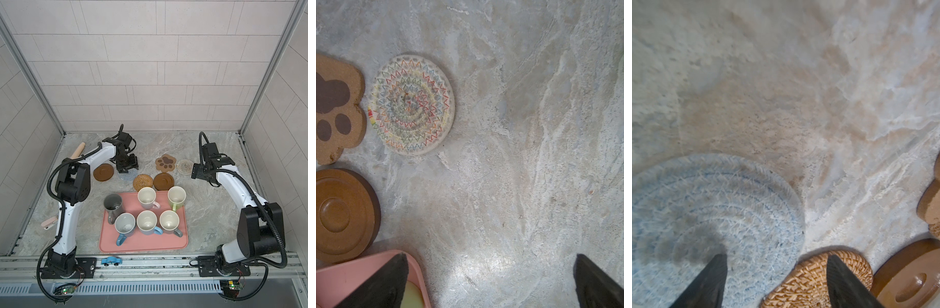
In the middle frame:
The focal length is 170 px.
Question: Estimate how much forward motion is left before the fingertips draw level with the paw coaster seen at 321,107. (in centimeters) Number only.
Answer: 15.9

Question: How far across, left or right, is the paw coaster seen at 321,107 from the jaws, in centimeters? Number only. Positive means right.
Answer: -21.0

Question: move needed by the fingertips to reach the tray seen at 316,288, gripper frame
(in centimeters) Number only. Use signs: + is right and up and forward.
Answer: -22.9, -15.2, 7.1

